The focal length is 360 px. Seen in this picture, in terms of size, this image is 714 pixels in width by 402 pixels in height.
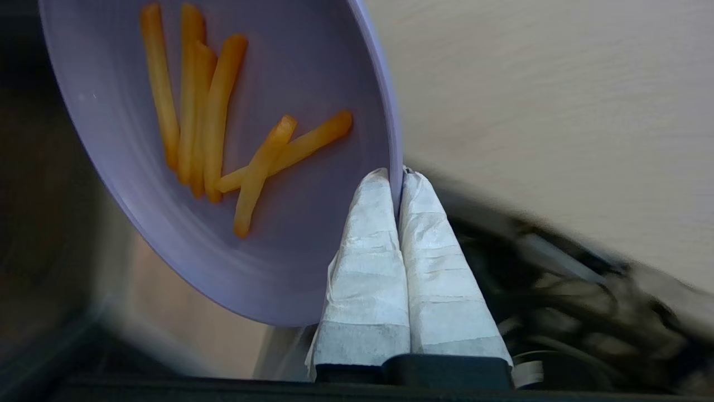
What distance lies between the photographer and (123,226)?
0.367 meters

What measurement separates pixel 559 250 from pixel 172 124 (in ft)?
0.963

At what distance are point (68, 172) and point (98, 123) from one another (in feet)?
0.468

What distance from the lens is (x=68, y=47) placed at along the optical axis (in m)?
0.213

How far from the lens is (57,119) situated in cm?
30.0

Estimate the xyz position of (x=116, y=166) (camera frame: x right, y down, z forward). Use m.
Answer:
(-0.166, -0.024, 0.244)

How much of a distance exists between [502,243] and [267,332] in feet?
0.863

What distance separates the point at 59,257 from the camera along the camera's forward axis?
1.210ft

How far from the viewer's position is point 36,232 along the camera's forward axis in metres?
0.336

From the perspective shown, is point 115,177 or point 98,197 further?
point 98,197

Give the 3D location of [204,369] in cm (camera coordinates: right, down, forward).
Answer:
(-19.7, 21.6, 45.6)

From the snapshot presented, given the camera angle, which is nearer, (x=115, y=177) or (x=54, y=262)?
(x=115, y=177)

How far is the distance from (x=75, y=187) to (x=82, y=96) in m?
0.167

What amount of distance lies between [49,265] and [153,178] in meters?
0.218

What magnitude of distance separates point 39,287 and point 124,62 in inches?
11.24

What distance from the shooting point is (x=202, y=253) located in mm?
252

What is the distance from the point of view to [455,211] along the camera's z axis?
0.933 feet

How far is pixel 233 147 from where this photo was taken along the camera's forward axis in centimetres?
22.9

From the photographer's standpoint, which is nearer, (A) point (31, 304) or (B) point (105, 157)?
(B) point (105, 157)

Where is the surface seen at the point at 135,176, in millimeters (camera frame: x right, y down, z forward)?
(-156, -17, 249)

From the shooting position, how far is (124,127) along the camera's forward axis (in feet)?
0.793
